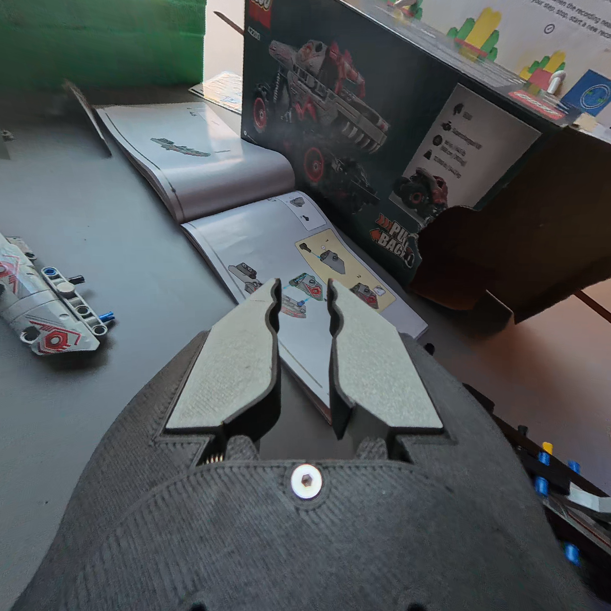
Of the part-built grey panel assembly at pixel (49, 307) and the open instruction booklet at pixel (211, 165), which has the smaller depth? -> The part-built grey panel assembly
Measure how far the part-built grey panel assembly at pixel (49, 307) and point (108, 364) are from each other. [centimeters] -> 4.4 centimeters
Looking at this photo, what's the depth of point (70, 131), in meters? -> 0.246 meters
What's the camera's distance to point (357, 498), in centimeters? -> 4.7 centimeters
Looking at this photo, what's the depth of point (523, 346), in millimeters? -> 242 millimeters
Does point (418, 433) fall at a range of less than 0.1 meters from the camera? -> Yes
